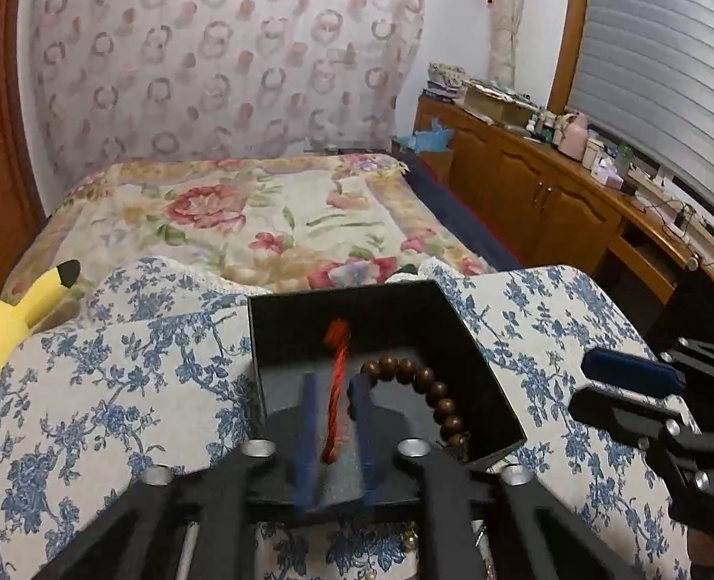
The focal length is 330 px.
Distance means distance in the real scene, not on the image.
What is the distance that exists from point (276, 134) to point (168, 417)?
6.485ft

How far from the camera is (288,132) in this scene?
72.92 inches

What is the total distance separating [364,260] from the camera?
2.487 feet

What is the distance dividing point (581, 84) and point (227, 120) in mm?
2058

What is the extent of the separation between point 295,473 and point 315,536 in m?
0.113

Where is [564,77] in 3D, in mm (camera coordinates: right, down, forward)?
(1210, -1217, 1350)

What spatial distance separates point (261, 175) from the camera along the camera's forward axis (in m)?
1.130

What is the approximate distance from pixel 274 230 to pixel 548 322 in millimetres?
729

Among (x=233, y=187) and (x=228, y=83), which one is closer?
(x=233, y=187)

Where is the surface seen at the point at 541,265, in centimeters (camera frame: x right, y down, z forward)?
(86.2, -11.7, 138.6)

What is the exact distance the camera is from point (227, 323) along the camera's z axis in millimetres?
247

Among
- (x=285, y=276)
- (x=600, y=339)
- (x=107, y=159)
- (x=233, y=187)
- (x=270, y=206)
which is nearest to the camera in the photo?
(x=600, y=339)

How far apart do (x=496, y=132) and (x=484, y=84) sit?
1.022 feet

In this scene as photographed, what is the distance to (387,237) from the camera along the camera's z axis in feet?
2.990

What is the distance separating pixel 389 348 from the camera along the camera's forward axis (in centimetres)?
25.0

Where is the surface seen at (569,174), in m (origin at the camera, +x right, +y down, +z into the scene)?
(0.911, -0.495, 1.155)

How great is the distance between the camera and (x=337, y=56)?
1618 mm

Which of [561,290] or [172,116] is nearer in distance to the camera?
[561,290]

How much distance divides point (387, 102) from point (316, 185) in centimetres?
119.4

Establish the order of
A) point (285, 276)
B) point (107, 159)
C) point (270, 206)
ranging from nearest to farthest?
point (285, 276)
point (270, 206)
point (107, 159)

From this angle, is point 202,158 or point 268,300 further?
point 202,158

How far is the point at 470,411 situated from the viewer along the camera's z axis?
0.193 metres

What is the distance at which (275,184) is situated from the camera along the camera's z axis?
1.085m
